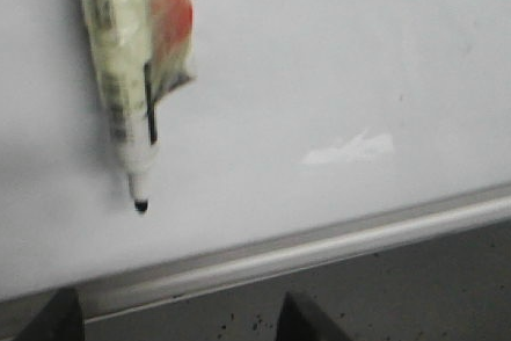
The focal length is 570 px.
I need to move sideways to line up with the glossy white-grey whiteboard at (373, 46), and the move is six centimetres to the right.
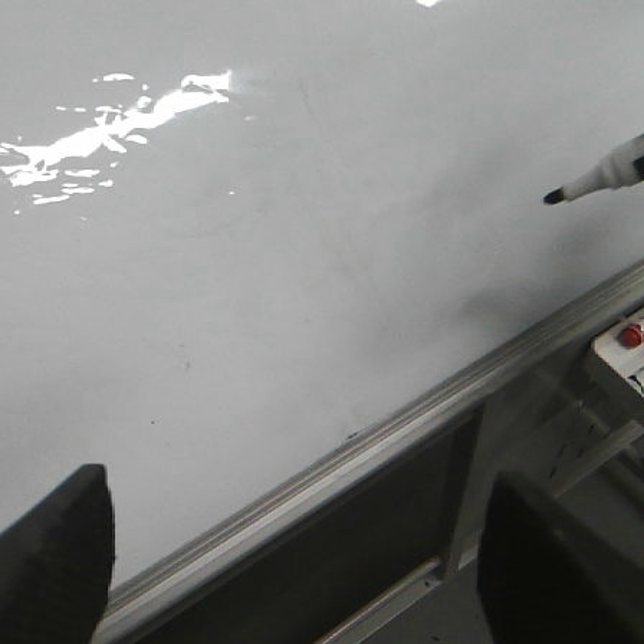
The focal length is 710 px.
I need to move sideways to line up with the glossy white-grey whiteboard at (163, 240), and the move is five centimetres to the left.
